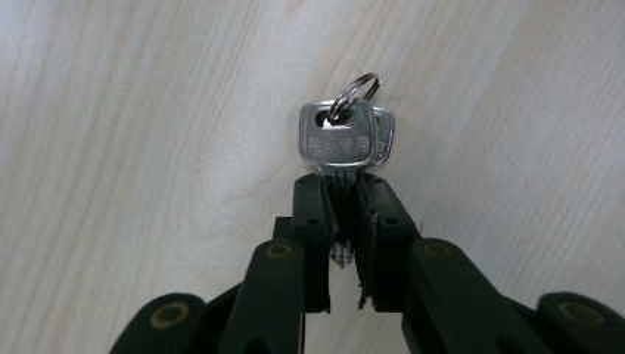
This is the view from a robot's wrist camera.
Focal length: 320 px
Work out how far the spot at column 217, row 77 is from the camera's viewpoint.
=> approximately 11.4 cm
